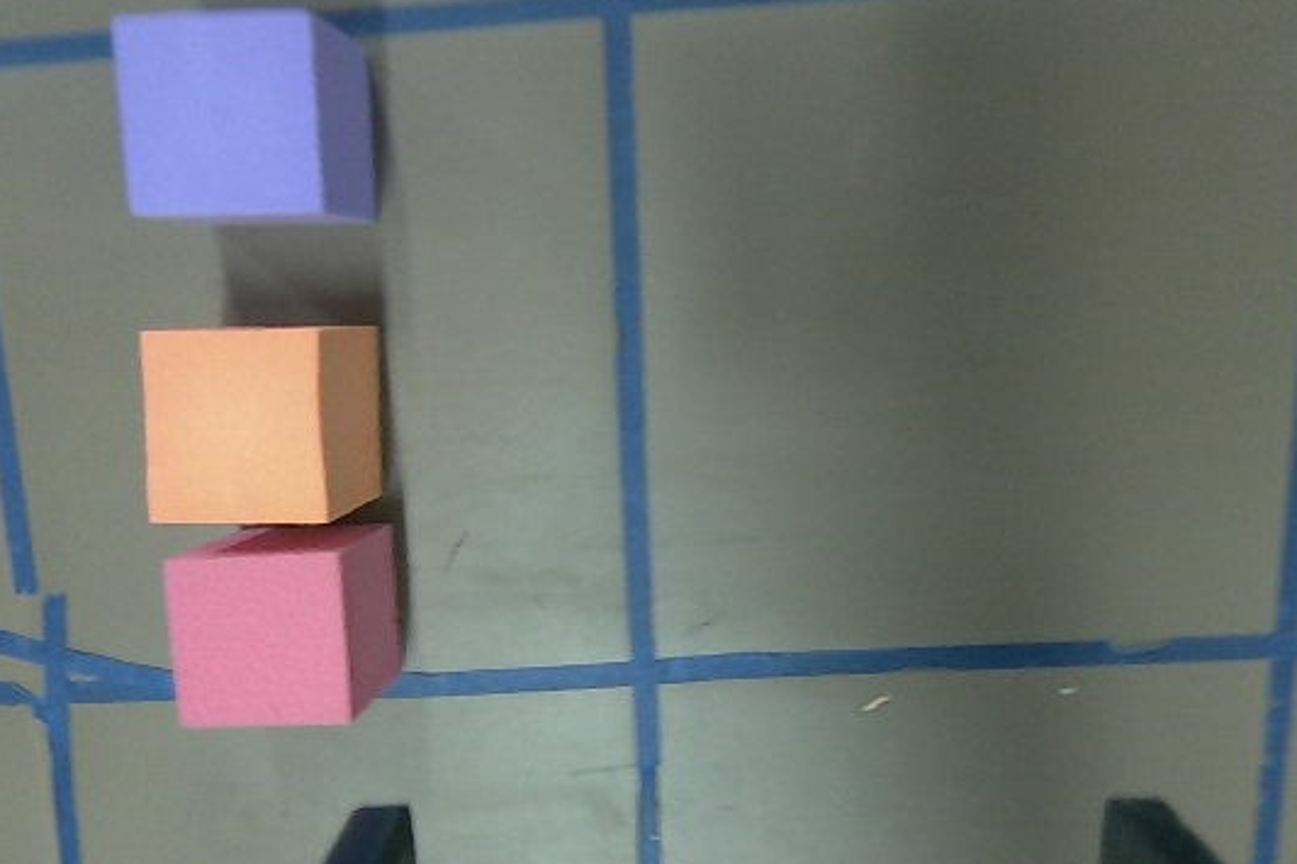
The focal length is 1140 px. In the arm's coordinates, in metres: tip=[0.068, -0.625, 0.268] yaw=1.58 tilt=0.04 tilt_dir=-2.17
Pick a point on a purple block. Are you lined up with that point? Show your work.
Purple block: at (246, 108)
Going straight down, the gripper lands at: (745, 515)
Error right in the image ~ -0.150 m
Error up in the image ~ 0.136 m
Image right, in the arm's axes = (cos(yaw), sin(yaw)) = (cos(1.58), sin(1.58)) = (-0.009, 1.000)
Image up, in the arm's axes = (-sin(yaw), cos(yaw)) = (-1.000, -0.009)
Move = error right * image right + error up * image up = -0.150 * (-0.009, 1.000) + 0.136 * (-1.000, -0.009) = (-0.135, -0.151) m
Goal = tip + move = (0.068, -0.625) + (-0.135, -0.151) = (-0.067, -0.776) m
Length of the move = sqrt((-0.135)**2 + (-0.151)**2) = 0.203 m
Lined up (within 0.02 m)? 0.203 >= 0.02, so no
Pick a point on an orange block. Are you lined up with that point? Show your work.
Orange block: at (261, 414)
Going straight down, the gripper lands at: (745, 515)
Error right in the image ~ -0.155 m
Error up in the image ~ 0.044 m
Image right, in the arm's axes = (cos(yaw), sin(yaw)) = (cos(1.58), sin(1.58)) = (-0.009, 1.000)
Image up, in the arm's axes = (-sin(yaw), cos(yaw)) = (-1.000, -0.009)
Move = error right * image right + error up * image up = -0.155 * (-0.009, 1.000) + 0.044 * (-1.000, -0.009) = (-0.043, -0.155) m
Goal = tip + move = (0.068, -0.625) + (-0.043, -0.155) = (0.025, -0.780) m
Length of the move = sqrt((-0.043)**2 + (-0.155)**2) = 0.161 m
Lined up (within 0.02 m)? 0.161 >= 0.02, so no
